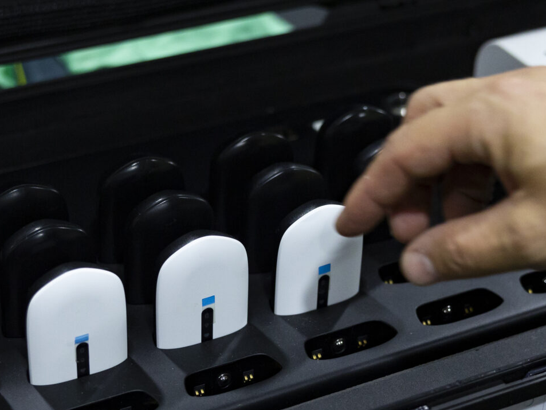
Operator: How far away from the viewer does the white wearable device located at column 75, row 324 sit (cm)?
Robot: Close to 71.2 cm.
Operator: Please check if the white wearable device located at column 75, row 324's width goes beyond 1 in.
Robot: yes
